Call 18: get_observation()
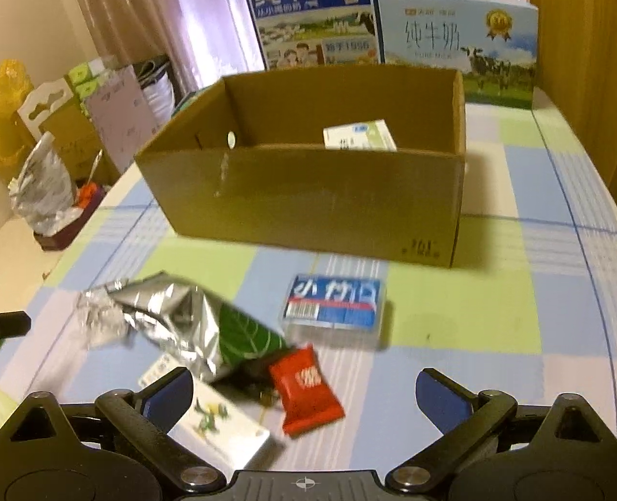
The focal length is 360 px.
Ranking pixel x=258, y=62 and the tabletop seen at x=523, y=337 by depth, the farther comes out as pixel x=258, y=62.
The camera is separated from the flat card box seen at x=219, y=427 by 24 centimetres.
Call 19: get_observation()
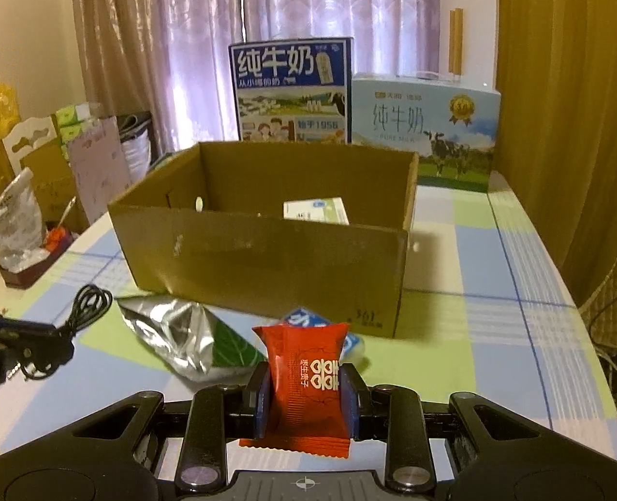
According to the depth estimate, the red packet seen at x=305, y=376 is 13 centimetres from the camera.
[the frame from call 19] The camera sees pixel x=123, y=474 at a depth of 5 centimetres.
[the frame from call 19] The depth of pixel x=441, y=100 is 59 centimetres.
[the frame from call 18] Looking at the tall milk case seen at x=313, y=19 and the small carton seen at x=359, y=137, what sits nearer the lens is the small carton.
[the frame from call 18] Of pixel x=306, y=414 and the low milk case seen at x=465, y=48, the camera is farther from the low milk case seen at x=465, y=48.
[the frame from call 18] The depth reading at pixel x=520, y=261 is 33 centimetres.
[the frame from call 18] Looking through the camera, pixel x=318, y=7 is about 53 centimetres away.
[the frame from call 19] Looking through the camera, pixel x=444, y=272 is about 46 centimetres away.
